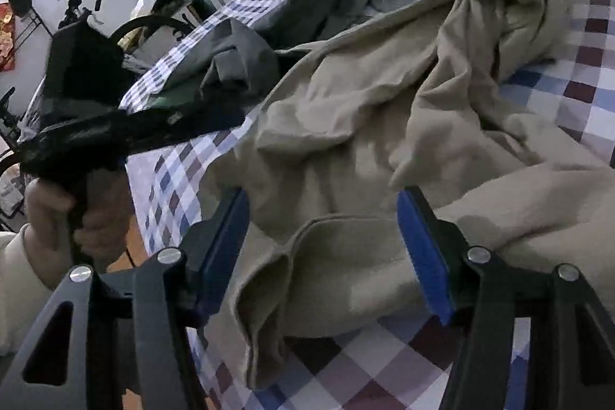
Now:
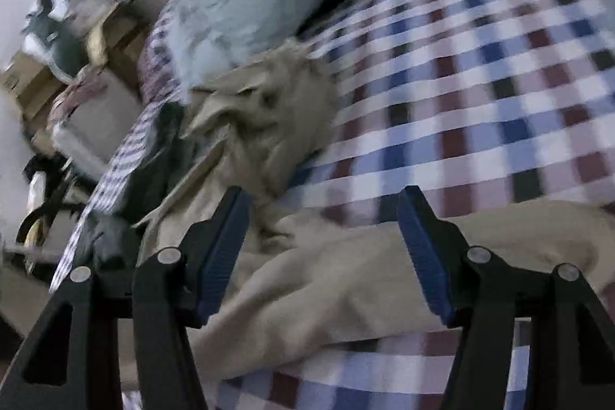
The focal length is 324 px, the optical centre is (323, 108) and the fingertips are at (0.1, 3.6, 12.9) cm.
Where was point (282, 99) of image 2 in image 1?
out of view
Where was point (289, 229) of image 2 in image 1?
[524, 130]
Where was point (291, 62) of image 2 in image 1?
out of view
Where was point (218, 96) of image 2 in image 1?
out of view
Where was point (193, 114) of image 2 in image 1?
out of view
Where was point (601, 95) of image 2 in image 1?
out of view
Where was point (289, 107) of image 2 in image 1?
out of view
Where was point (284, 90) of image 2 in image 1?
out of view
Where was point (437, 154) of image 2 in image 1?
out of view
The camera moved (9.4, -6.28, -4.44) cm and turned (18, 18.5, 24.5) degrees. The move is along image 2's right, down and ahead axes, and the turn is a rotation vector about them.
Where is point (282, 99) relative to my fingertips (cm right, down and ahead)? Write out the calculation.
Match in image 1: out of view, so can't triangulate
Depth by eye: about 32.1 cm
Right of the camera = (x - centre x) * depth / focal length = (282 - 323) * 32.1 / 324 = -4.1 cm
Down from the camera = (y - centre y) * depth / focal length = (99 - 108) * 32.1 / 324 = -0.9 cm
From the fingertips = (right, down, depth) - fingertips = (-4.1, -0.9, 32.1) - (0.1, 3.6, 12.9) = (-4.2, -4.5, 19.2) cm
Between the fingers? no
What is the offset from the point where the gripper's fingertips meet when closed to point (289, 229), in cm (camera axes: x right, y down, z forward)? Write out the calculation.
Match in image 1: (524, 130)
Lens distortion: too large to triangulate
Depth by eye: about 23.4 cm
Right of the camera: about -2.6 cm
Down from the camera: about 9.2 cm
From the fingertips = (right, down, depth) - fingertips = (-2.6, 9.2, 23.4) - (0.1, 3.6, 12.9) = (-2.7, 5.6, 10.5) cm
Between the fingers? no
